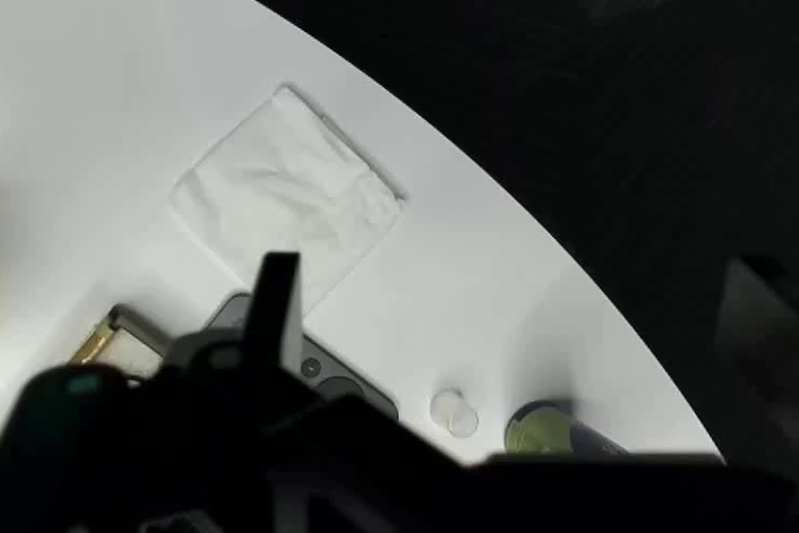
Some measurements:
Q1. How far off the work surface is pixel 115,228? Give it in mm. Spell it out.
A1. zero millimetres

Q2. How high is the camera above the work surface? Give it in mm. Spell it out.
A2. four hundred ninety-nine millimetres

